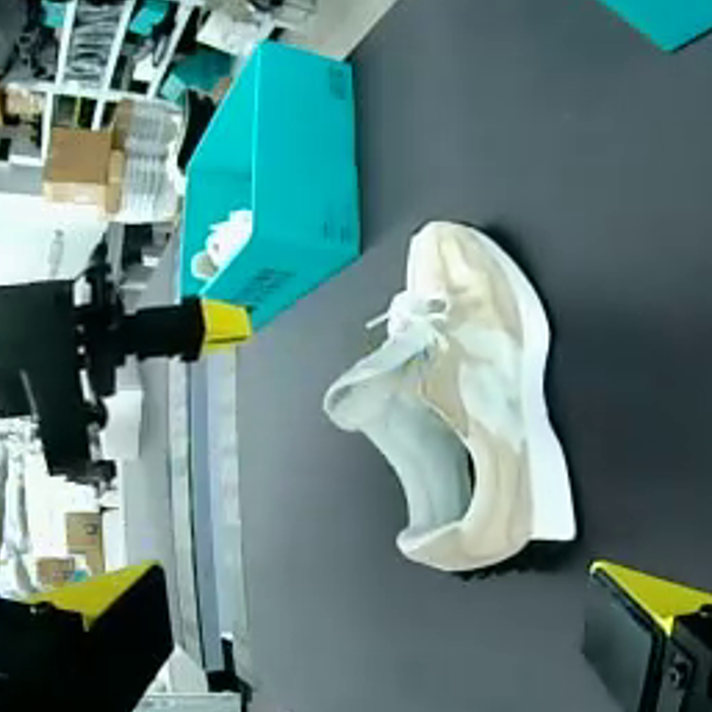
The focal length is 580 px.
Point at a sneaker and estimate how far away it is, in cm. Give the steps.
Location: (447, 397)
Endpoints: (328, 413), (542, 384)
Apparent span = sqrt((542 - 328)^2 + (413 - 384)^2) = 216 px
True span ≈ 15.6 cm
Depth = focal length * true span / apparent span = 580 * 15.6 / 216 = 41.9 cm
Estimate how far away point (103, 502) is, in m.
4.172
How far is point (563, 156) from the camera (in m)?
0.423
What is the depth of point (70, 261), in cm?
439.7
